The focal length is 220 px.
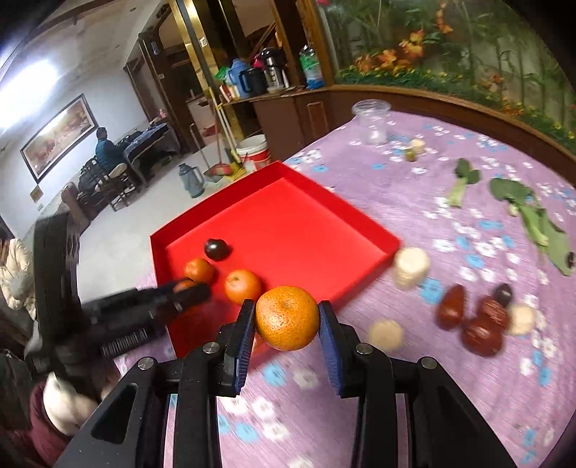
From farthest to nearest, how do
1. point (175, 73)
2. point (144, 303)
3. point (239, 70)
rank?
1. point (175, 73)
2. point (239, 70)
3. point (144, 303)

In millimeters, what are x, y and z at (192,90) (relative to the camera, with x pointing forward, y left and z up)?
(3466, 1925, 3311)

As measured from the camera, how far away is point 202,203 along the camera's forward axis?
30.9cm

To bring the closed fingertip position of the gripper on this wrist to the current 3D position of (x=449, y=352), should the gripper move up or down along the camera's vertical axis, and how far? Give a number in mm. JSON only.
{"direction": "down", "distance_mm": 55}

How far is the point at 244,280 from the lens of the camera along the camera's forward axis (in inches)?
8.16

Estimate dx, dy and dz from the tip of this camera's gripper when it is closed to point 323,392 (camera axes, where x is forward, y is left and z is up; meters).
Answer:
(0.023, -0.031, -0.081)

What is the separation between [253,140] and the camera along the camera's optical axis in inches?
73.99

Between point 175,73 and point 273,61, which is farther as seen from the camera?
point 175,73

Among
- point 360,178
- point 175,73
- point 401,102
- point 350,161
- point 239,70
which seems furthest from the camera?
point 175,73

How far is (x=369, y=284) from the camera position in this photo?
7.96 inches

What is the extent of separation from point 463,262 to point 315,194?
8.12 inches

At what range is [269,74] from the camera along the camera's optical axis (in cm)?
134.0

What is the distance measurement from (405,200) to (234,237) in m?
0.241

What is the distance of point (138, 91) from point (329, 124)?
4.209 m

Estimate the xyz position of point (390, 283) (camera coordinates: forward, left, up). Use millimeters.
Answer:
(202, -106, -35)

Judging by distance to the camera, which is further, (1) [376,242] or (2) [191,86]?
(2) [191,86]

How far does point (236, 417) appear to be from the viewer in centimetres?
14.9

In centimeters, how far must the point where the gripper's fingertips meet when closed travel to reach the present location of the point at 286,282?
10.1

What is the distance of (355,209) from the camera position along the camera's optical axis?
0.231 meters

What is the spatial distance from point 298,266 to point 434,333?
15.7cm

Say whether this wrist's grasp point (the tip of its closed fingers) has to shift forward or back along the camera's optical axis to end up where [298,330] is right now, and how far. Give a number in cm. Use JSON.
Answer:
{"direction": "back", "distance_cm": 2.7}

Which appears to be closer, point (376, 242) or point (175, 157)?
point (376, 242)

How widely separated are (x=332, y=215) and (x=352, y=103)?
126.0cm

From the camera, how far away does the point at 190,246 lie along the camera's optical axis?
0.982ft

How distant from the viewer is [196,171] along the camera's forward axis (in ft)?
6.585

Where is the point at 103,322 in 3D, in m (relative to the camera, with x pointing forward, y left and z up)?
(0.103, 0.120, -0.049)

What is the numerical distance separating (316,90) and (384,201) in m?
1.290
